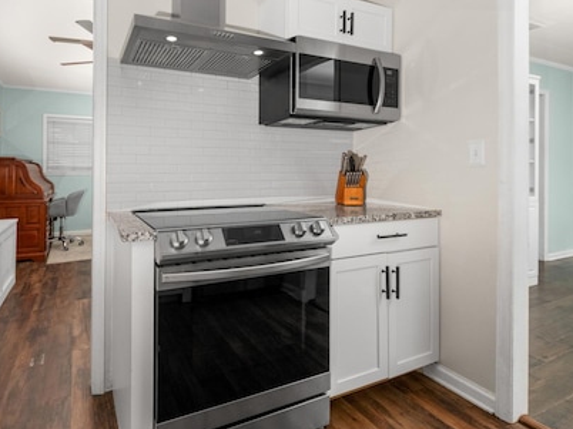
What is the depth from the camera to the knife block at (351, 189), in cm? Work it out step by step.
Opposite edges: (351, 172), (351, 206)
Physical span across the view ≈ 22.4 cm
Apparent span = 206 - 172 = 34 px
Focal length ≈ 380 px
Distance = focal length * physical span / apparent span = 380 * 22.4 / 34 = 250.4 cm
